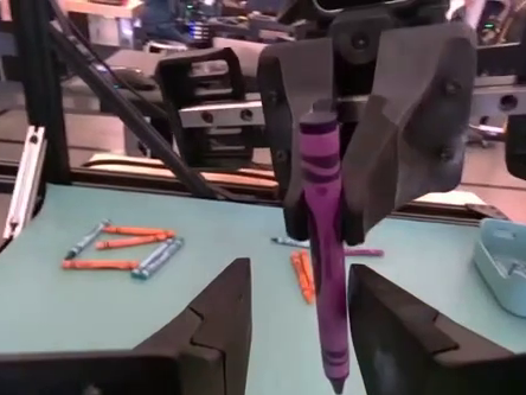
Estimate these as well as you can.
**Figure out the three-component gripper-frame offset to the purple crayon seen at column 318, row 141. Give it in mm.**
right: 1 mm, up: 41 mm, back: 11 mm

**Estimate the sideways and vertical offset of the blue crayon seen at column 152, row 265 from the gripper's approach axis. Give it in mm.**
left: 145 mm, down: 159 mm

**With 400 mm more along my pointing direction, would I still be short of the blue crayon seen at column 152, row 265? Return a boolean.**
false

